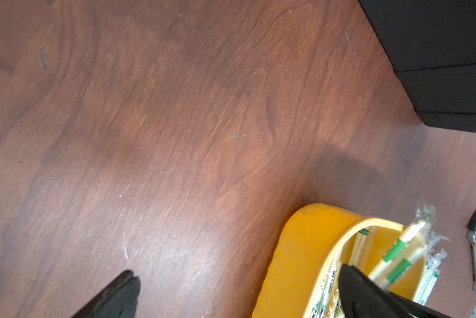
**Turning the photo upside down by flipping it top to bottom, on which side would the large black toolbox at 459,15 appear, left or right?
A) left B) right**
B)

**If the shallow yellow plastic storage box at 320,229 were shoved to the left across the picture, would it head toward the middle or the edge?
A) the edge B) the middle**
B)

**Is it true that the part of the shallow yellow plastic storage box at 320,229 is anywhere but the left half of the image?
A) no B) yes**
B)

